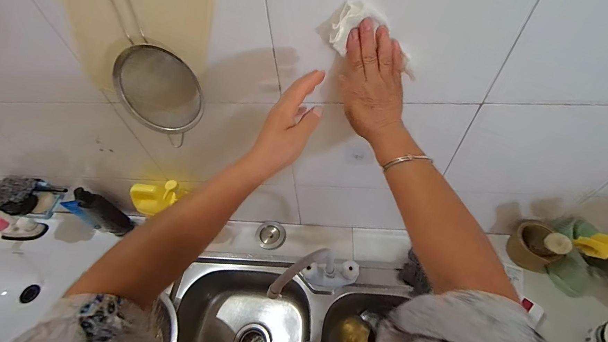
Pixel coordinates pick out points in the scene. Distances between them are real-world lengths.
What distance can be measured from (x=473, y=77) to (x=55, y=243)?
1.216 meters

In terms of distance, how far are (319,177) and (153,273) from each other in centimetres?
58.0

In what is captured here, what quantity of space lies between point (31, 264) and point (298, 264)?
3.088ft

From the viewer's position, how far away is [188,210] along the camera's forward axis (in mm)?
317

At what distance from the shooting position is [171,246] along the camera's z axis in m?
0.326

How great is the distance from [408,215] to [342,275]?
39.6 cm

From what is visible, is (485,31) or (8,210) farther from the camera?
(8,210)

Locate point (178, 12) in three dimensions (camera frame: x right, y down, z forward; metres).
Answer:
(-0.181, -0.229, 0.402)

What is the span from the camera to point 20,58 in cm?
83.1

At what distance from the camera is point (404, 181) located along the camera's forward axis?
1.227 feet

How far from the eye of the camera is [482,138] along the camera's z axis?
73.6 centimetres

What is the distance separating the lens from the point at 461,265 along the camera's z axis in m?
0.315

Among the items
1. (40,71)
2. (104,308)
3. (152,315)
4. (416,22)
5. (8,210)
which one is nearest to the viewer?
(104,308)

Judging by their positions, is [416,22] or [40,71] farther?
[40,71]

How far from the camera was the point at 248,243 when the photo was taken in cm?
80.8

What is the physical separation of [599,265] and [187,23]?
3.183 ft

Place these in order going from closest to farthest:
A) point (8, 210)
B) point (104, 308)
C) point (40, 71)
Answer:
point (104, 308) < point (8, 210) < point (40, 71)

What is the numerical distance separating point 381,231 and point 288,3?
62.7 centimetres

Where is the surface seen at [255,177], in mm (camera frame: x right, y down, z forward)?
(-58, 8, 333)

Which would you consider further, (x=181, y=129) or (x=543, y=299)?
(x=543, y=299)

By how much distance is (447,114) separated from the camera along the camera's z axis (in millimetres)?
477

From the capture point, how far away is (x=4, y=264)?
852 millimetres

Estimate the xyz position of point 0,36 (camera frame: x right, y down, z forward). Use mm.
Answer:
(-805, -355, 736)
